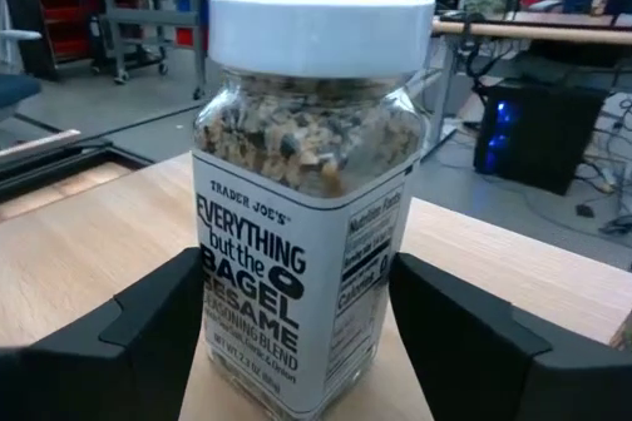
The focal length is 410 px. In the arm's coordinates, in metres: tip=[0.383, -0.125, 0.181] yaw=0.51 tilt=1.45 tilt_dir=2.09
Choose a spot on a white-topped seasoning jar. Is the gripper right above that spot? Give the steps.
White-topped seasoning jar: pixel (311, 128)
Spot straight below the gripper: (305, 370)
Offset right in the image ~ 0.002 m
Offset up in the image ~ -0.015 m (as if seen from straight overhead; perspective puts the point's pixel above the landing spot)
Image right, in the arm's axes = (cos(yaw), sin(yaw)) = (cos(0.51), sin(0.51)) = (0.873, 0.488)
Image up, in the arm's axes = (-sin(yaw), cos(yaw)) = (-0.488, 0.873)
Move = offset right * image right + offset up * image up = 0.002 * (0.873, 0.488) + (-0.015) * (-0.488, 0.873) = (0.009, -0.012) m
New position = tip + move = (0.383, -0.125) + (0.009, -0.012) = (0.392, -0.137) m
Distance to move = sqrt(0.009**2 + (-0.012)**2) = 0.015 m
Lined up (within 0.02 m)? 0.015 < 0.02, so yes
